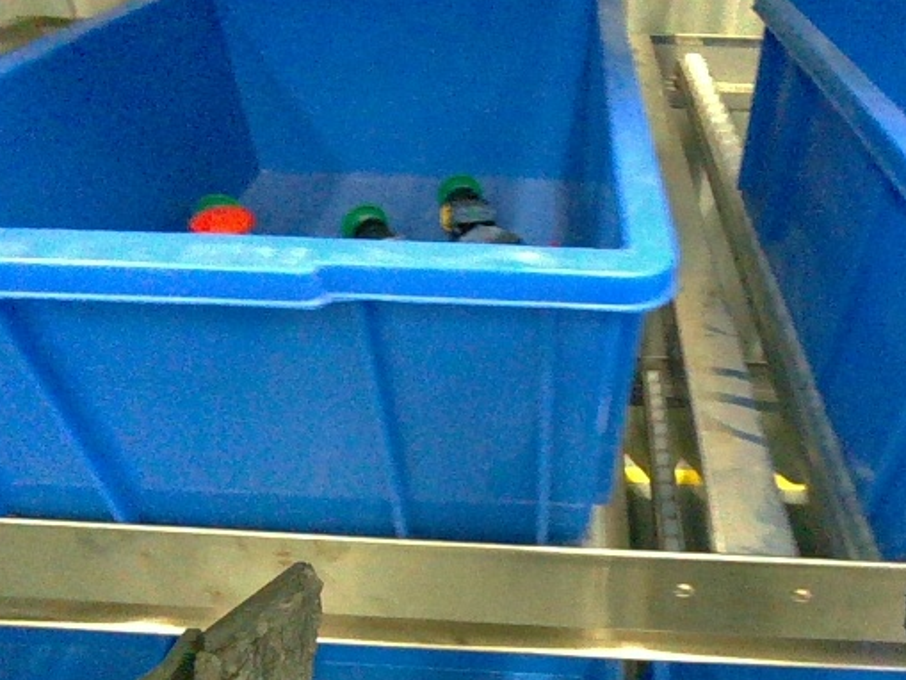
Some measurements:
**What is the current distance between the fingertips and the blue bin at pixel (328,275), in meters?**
0.160

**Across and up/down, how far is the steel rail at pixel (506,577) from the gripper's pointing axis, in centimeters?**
left: 2.2, down: 13.1

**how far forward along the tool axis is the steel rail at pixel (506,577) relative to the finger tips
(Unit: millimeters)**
150

